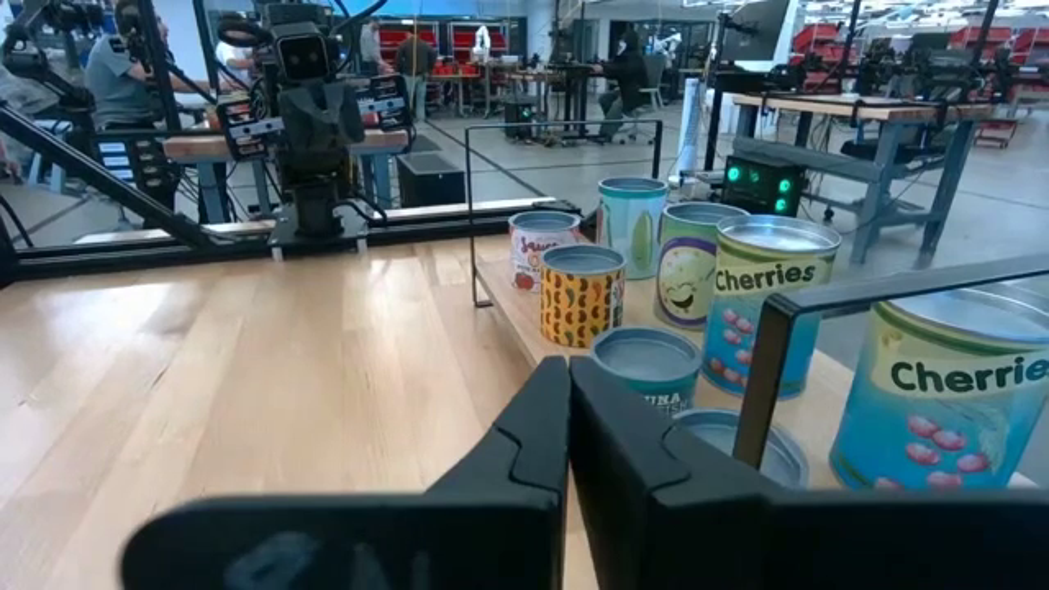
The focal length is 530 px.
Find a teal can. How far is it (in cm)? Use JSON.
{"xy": [631, 195], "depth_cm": 47.3}
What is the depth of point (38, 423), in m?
0.38
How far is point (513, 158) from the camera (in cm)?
514.5
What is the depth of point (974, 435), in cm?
21.1
